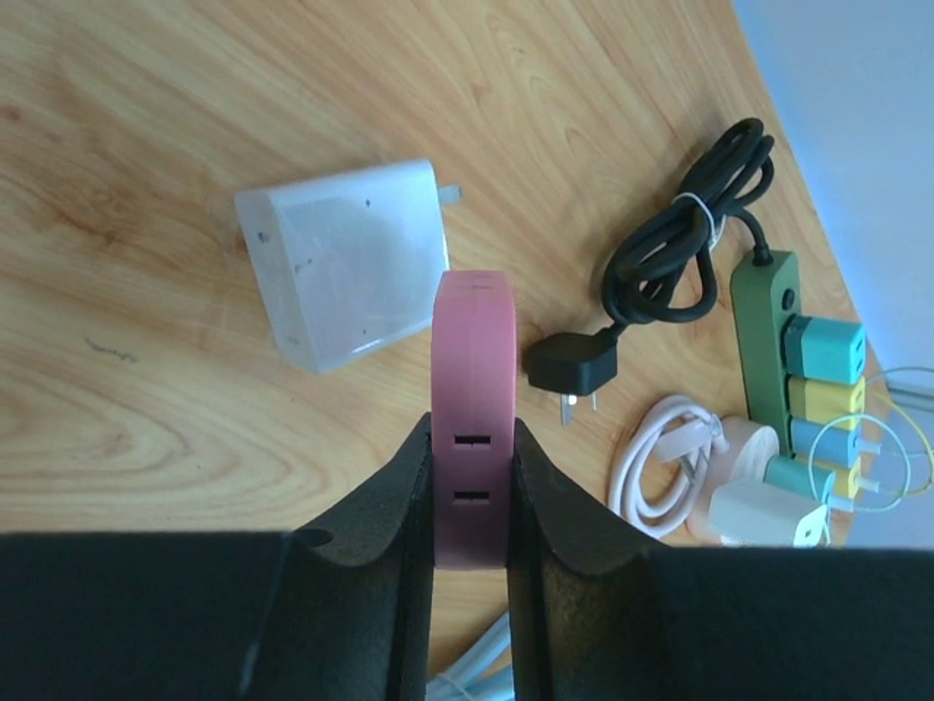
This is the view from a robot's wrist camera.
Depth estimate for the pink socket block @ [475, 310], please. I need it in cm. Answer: Approx. 11.4 centimeters.
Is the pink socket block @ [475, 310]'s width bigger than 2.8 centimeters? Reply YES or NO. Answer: NO.
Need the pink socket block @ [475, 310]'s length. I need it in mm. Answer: Approx. 64 millimeters.
